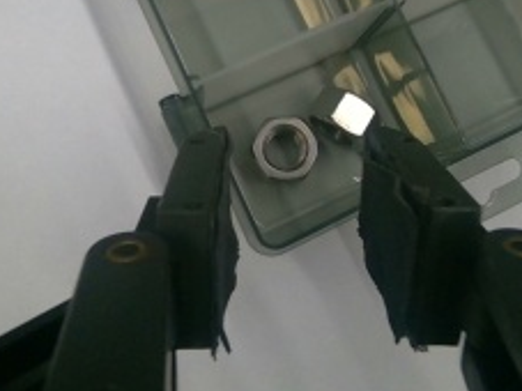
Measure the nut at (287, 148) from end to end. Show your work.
Actual size ≈ 2.1 cm
Edges: (254, 148), (316, 148)
Size in the image = 316 - 254 = 62 px
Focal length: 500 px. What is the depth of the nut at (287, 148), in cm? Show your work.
Depth = focal length * actual size / size in the image = 500 * 2.1 / 62 = 16.9 cm
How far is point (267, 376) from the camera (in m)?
0.17
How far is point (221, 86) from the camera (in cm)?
15.0
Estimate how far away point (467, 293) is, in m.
0.07
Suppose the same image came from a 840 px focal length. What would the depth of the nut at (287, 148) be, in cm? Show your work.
Depth = focal length * actual size / size in the image = 840 * 2.1 / 62 = 28.5 cm
